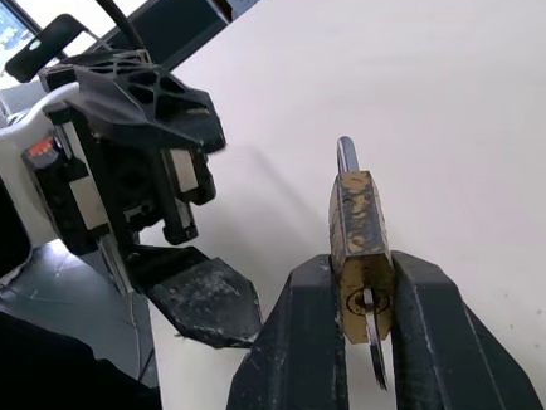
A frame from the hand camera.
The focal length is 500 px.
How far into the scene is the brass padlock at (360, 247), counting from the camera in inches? Approximately 3.5 inches
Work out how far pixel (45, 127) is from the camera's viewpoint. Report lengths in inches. Approximately 7.1 inches
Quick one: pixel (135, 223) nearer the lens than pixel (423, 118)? Yes
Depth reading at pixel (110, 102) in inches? Approximately 6.7 inches
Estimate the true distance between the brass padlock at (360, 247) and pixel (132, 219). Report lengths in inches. Approximately 5.0 inches
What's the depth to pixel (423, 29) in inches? Approximately 14.4 inches
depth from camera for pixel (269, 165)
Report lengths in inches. Approximately 14.4 inches
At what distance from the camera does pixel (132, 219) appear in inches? Approximately 7.7 inches
